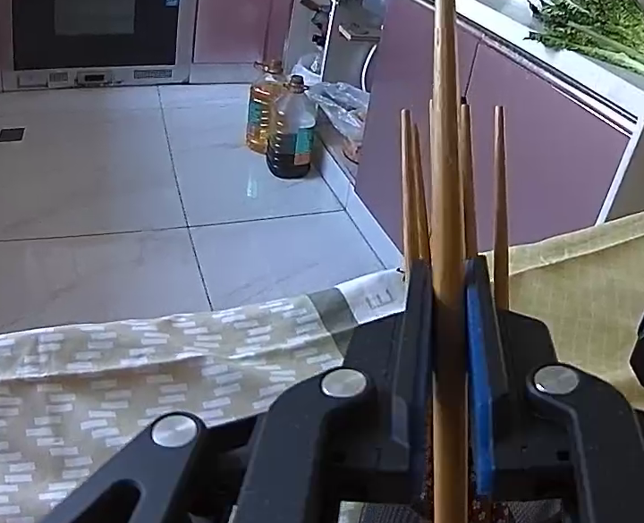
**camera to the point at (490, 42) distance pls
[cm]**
It's roughly 93.5 centimeters from the lens.

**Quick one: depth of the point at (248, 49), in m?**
I'd estimate 2.339 meters.

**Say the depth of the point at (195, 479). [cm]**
7.3 centimeters or so.

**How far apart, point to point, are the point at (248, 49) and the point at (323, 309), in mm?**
~2210 millimeters

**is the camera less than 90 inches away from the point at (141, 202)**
yes

